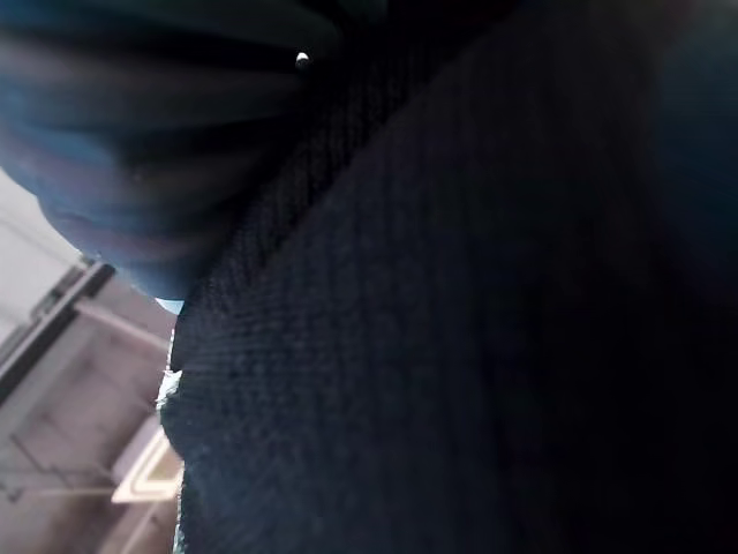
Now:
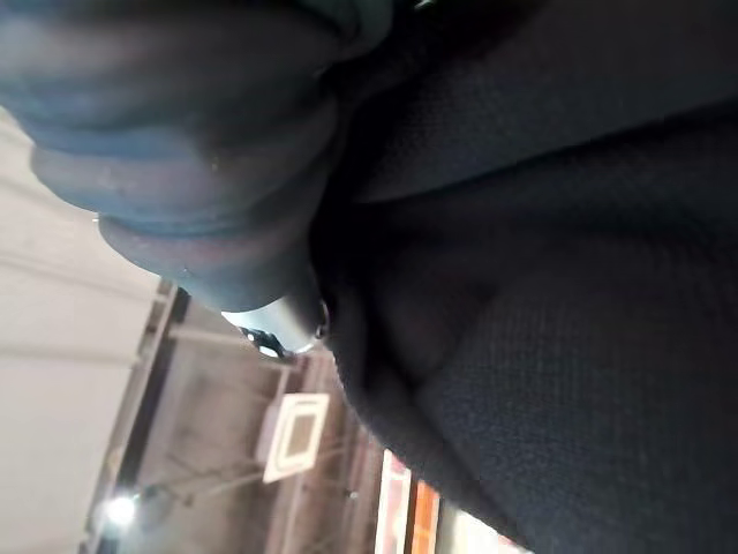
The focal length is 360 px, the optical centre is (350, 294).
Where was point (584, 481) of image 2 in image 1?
out of view
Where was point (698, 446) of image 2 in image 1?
out of view
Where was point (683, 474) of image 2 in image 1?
out of view
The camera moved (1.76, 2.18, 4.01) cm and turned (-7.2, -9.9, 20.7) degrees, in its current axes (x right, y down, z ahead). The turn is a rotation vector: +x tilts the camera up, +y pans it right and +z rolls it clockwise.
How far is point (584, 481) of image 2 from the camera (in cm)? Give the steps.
Same point in image 1: out of view, so can't triangulate
Depth by eye ≈ 5.5 cm
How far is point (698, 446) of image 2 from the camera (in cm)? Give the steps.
Same point in image 1: out of view, so can't triangulate
Depth by eye ≈ 4.9 cm
